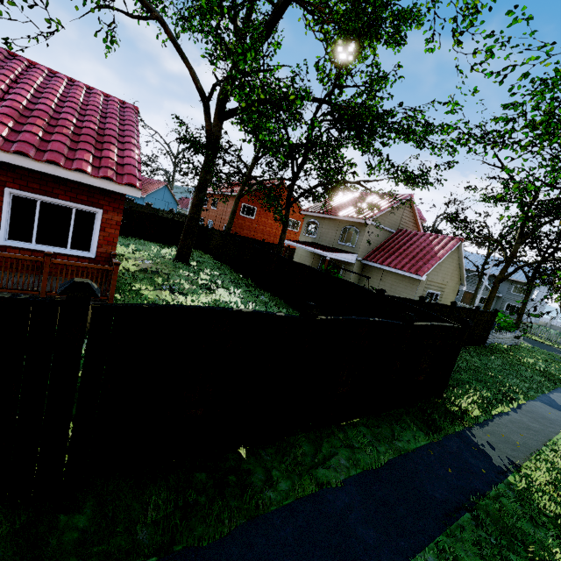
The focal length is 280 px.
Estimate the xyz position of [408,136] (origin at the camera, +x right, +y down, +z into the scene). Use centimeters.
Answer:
(952, -1076, 2094)

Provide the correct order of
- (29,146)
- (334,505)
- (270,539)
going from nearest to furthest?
(270,539) → (334,505) → (29,146)

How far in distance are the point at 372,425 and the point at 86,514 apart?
5.19m

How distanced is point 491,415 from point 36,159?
14.0 metres

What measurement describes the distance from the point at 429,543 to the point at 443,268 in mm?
19811

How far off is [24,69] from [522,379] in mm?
23391

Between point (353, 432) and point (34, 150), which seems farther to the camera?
point (34, 150)

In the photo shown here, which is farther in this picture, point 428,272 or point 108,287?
point 428,272

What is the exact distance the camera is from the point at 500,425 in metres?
8.16

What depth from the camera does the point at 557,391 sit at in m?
13.1

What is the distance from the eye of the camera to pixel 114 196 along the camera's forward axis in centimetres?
802

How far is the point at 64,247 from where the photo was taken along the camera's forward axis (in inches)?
305

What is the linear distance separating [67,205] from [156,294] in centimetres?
448

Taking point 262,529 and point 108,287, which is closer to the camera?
point 262,529

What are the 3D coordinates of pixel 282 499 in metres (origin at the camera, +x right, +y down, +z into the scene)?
(0.03, 3.16, 4.06)

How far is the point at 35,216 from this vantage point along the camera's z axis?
23.7ft

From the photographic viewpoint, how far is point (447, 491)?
16.6ft

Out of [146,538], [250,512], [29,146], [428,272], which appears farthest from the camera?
[428,272]

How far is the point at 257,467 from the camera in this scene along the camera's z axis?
14.6 feet

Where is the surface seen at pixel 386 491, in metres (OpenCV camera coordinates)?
(1.77, 3.53, 4.69)

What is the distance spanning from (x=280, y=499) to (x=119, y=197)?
27.2ft

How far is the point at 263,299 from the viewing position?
589 inches

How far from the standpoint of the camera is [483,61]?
1427 cm
